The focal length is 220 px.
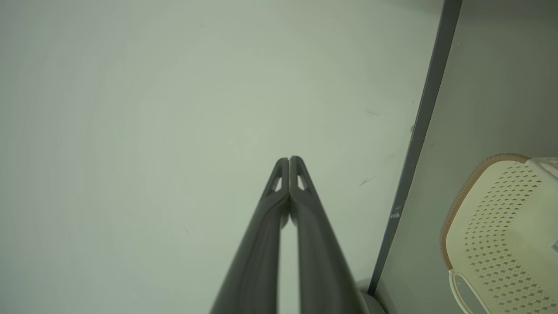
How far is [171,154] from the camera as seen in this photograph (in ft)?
1.842

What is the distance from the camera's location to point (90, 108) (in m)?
0.458

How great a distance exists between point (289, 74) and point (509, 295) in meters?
0.589

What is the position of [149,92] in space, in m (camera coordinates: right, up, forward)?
(-0.286, 0.136, 0.464)

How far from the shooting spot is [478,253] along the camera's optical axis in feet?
1.315

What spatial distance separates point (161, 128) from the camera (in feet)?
1.697

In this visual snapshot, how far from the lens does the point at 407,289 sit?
0.800m

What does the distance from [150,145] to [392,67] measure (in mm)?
623

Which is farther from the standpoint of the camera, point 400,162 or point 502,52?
point 400,162

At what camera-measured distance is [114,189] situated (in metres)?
0.583

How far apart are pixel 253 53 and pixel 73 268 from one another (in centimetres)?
95.7

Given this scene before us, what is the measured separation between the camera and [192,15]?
15.72 inches

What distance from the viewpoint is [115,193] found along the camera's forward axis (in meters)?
0.591

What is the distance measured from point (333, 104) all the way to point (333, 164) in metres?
0.201

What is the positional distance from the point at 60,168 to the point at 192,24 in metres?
0.495

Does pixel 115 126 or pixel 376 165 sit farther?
pixel 376 165

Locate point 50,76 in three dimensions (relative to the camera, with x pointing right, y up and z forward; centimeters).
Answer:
(-46.6, 15.9, 40.9)

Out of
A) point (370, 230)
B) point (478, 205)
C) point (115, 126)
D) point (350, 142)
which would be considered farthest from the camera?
point (370, 230)

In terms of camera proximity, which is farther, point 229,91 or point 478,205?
point 229,91

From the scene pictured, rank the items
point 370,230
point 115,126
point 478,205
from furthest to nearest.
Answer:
point 370,230, point 115,126, point 478,205

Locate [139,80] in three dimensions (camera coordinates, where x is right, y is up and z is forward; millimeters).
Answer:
(-297, 158, 445)

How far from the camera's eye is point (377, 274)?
103.6 cm

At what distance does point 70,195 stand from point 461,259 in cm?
94.5
